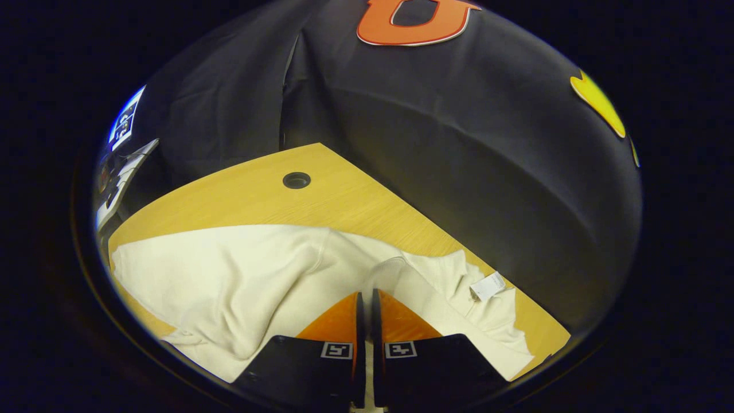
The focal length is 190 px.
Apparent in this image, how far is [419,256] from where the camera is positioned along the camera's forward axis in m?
0.25

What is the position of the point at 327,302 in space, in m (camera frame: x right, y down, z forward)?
(-0.044, 0.115, 0.178)

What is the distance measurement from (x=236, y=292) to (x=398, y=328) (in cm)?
18.3

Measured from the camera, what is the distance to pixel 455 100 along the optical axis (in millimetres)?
205

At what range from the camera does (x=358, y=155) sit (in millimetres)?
428

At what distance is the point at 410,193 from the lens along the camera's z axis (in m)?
0.36

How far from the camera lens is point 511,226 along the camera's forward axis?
0.22m

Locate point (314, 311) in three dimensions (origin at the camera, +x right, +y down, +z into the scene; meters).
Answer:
(-0.058, 0.125, 0.168)

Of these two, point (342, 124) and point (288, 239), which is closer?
point (288, 239)

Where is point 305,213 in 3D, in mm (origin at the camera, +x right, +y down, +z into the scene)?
(-103, 3, 295)

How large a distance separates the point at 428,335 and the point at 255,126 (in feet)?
2.52

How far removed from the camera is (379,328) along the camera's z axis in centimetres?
8.3

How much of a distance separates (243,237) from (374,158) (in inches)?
12.29

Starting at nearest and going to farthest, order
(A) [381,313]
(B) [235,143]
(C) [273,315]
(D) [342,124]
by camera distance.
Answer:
(A) [381,313]
(C) [273,315]
(D) [342,124]
(B) [235,143]

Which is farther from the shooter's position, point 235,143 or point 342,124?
point 235,143

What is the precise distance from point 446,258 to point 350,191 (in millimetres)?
227

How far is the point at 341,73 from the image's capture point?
12.87 inches

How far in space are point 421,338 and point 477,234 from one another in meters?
0.27

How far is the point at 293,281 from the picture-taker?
18.2 centimetres

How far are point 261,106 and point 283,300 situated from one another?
2.229 feet

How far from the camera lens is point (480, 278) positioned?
239mm

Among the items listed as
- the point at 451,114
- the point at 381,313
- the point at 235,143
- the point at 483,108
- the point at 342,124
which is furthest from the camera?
the point at 235,143

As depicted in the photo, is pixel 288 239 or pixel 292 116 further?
pixel 292 116
